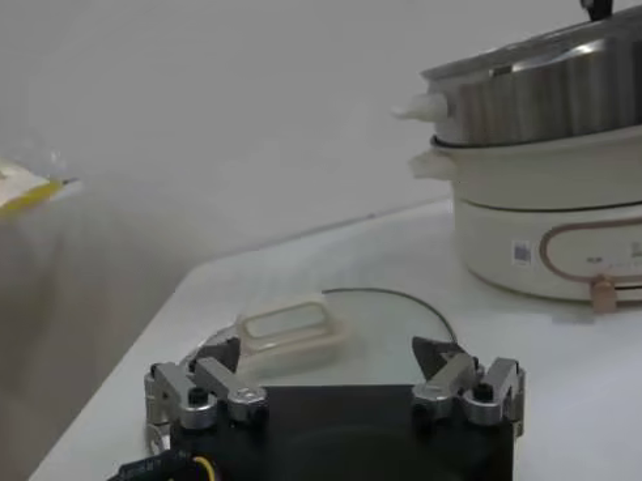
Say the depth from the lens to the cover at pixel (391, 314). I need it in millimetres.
446 millimetres
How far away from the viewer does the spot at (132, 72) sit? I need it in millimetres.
709 millimetres
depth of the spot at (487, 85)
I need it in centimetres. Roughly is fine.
35 centimetres
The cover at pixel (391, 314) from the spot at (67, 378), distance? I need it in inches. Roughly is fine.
32 inches
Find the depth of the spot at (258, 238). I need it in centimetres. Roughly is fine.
80 centimetres
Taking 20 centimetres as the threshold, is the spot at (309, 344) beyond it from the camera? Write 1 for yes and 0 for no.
1
